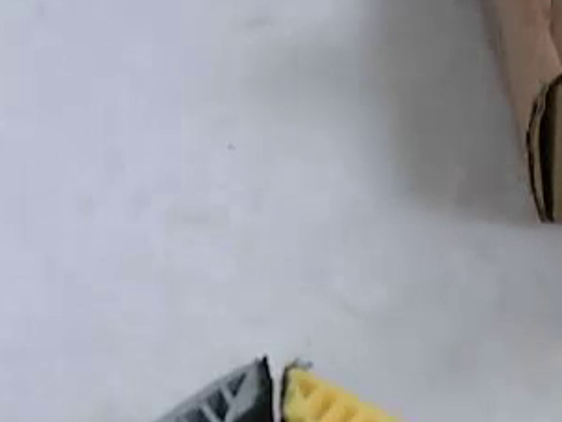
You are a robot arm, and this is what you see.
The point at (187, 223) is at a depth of 11.3 in.
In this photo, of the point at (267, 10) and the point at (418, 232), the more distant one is the point at (267, 10).
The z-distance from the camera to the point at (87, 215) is 11.8 in.
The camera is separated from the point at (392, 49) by 12.0 in.
